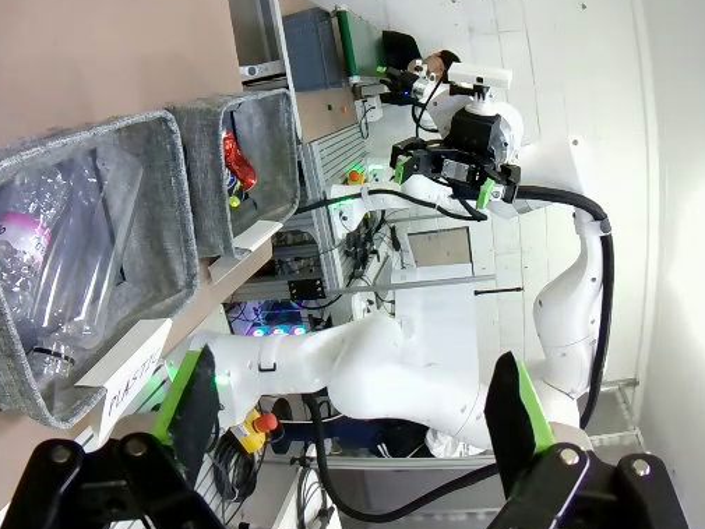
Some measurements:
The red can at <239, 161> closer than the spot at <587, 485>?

No.

